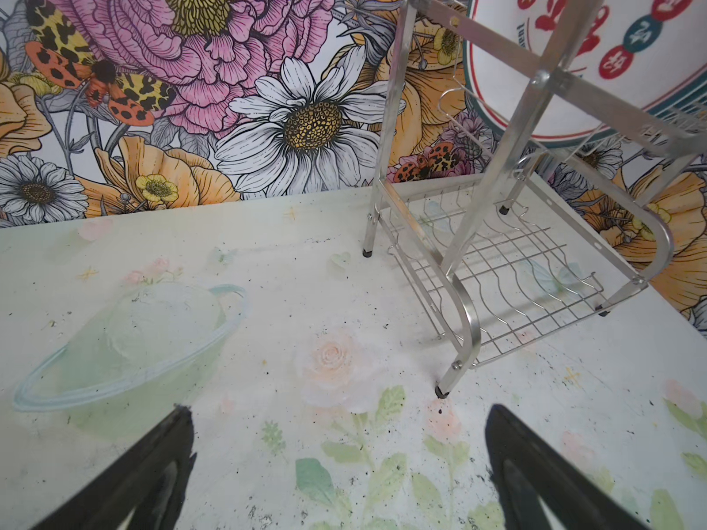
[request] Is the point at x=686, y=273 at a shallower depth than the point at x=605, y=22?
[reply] No.
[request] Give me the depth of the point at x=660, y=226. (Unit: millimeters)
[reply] Roughly 389 millimeters from the viewpoint.
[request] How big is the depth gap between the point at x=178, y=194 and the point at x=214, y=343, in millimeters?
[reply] That's about 129 millimeters.
